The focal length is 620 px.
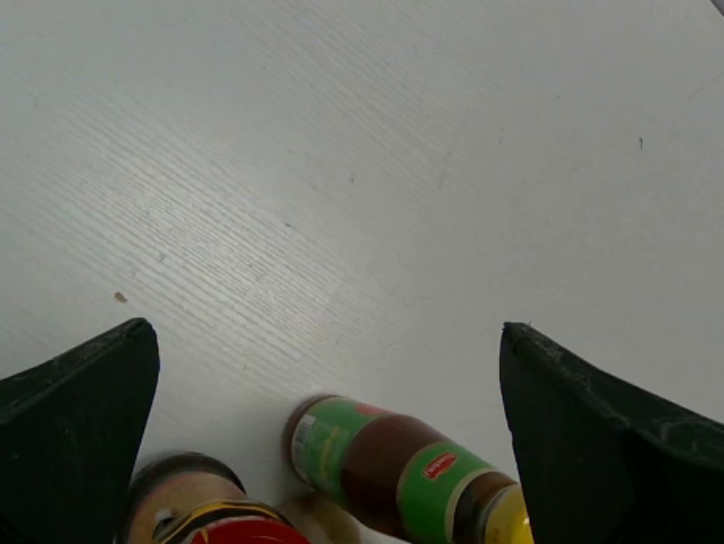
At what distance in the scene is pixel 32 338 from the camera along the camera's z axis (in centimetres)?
29.8

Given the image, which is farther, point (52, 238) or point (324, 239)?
point (324, 239)

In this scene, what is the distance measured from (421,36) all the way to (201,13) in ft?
0.48

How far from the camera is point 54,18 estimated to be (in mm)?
312

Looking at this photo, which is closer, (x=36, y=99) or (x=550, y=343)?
(x=550, y=343)

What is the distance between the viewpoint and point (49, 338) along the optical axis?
0.30m

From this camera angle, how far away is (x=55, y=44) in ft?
1.02

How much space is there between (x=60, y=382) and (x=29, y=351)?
23.0cm

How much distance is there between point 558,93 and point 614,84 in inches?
2.39

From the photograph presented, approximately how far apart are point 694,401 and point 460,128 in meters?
0.30

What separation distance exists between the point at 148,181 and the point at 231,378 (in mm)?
116

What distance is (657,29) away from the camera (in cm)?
50.8

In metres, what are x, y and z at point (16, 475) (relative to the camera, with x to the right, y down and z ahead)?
(-0.048, 0.029, 0.085)

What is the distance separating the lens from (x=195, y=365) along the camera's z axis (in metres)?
0.33

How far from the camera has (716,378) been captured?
51.2 centimetres

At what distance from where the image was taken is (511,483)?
8.25 inches

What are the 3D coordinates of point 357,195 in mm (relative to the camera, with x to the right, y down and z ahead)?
(-3, -47, 381)

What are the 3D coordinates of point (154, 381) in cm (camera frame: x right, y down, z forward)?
(-5.0, 2.6, 14.8)

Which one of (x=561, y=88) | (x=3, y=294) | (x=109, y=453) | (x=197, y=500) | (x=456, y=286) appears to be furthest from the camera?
(x=561, y=88)

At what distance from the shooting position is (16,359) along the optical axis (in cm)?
29.5

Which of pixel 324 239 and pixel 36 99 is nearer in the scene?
pixel 36 99

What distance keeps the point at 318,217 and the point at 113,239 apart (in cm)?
11.6

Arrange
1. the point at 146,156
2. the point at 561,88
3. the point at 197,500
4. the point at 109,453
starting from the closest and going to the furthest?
the point at 109,453
the point at 197,500
the point at 146,156
the point at 561,88
